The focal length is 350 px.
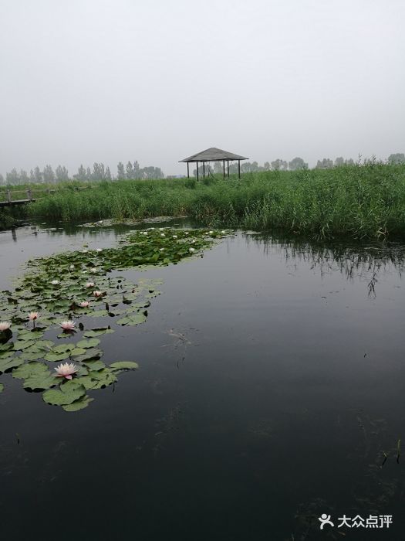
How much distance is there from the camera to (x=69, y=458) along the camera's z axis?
6.98ft

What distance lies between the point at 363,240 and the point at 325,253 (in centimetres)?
151

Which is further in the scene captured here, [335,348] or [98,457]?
[335,348]

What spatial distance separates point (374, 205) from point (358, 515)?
26.4ft

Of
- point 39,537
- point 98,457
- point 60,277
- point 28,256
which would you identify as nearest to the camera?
point 39,537

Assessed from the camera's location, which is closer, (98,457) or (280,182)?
(98,457)

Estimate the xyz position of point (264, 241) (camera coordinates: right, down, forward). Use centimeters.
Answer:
(157, -74, 889)

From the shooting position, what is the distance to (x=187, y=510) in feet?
5.82

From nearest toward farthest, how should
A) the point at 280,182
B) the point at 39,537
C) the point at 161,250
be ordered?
the point at 39,537 < the point at 161,250 < the point at 280,182

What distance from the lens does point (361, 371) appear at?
9.64 feet

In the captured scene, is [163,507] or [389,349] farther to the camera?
[389,349]

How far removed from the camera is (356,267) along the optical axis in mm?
6102

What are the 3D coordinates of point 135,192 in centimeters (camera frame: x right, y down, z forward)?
(-359, -419, 1866)

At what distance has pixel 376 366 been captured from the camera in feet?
9.86

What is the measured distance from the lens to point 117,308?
453cm

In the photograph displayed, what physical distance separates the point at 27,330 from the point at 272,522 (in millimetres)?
3187

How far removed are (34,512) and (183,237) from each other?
8102 mm

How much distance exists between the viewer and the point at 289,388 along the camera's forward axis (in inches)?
107

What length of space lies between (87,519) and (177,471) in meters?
0.51

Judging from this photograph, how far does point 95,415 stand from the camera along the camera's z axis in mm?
2510

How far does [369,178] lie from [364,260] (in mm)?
5394

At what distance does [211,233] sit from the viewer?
33.0 ft

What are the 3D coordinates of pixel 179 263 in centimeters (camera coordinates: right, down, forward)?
(-46, -15, 697)
